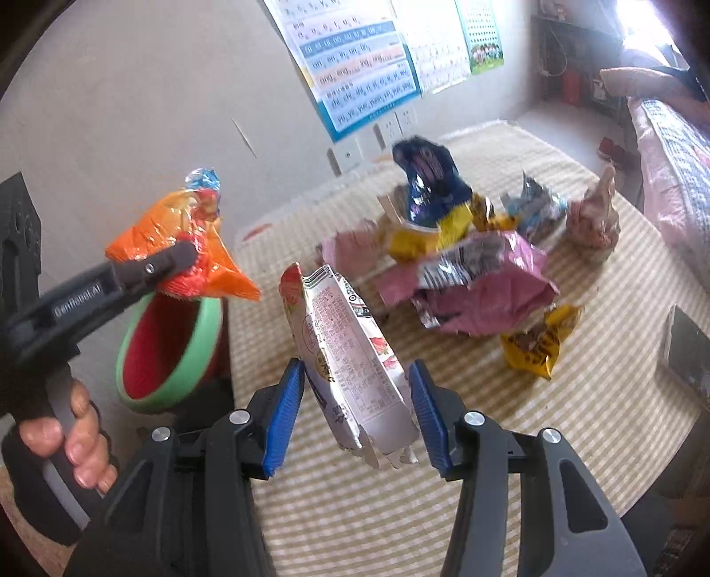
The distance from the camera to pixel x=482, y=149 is 33.7 cm.
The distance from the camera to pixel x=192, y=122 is 38.3 cm.
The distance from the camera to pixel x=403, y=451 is 10.5 cm.
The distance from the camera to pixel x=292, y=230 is 36.1 cm.
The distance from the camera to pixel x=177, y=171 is 41.9 cm.
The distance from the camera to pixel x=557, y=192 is 25.1 cm.
